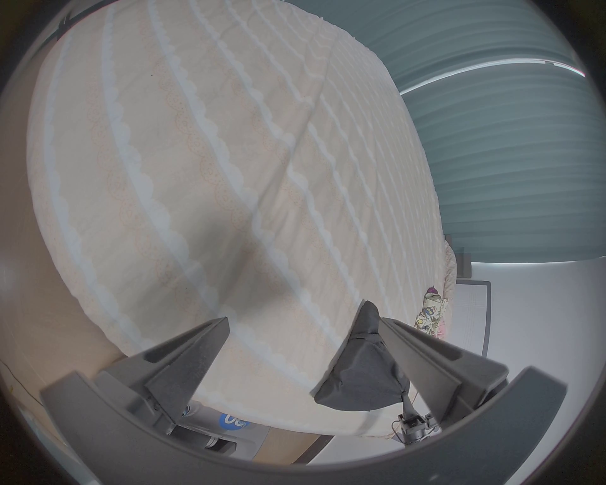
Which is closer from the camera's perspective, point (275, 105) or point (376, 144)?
point (275, 105)

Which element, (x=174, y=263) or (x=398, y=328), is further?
(x=174, y=263)

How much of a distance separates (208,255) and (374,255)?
280 mm

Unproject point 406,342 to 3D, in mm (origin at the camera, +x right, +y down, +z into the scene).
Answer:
(49, 46, 61)

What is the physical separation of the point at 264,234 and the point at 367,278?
20.9 cm

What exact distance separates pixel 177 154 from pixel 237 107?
3.42 inches

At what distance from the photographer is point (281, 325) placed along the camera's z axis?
0.169 metres

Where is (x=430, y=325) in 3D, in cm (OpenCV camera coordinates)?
(49.4, 32.0, 49.1)

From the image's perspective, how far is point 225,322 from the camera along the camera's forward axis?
3.40 inches

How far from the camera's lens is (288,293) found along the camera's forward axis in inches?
7.00

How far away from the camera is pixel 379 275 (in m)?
0.314

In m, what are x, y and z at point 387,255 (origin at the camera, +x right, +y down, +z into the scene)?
(0.187, 0.029, 0.337)

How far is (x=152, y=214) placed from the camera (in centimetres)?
10.0

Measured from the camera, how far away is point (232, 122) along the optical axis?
13.9 centimetres

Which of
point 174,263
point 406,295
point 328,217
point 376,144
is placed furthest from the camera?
point 406,295

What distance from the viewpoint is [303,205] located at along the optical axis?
19.5cm

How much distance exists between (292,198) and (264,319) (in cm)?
13.6

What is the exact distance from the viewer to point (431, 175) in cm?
116.7

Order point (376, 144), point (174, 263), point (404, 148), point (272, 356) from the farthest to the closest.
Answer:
1. point (404, 148)
2. point (376, 144)
3. point (272, 356)
4. point (174, 263)

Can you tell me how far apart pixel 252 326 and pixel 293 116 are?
25.9 cm

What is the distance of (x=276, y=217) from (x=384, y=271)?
0.900 ft

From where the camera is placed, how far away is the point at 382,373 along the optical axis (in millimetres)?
237

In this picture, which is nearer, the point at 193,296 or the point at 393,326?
the point at 393,326
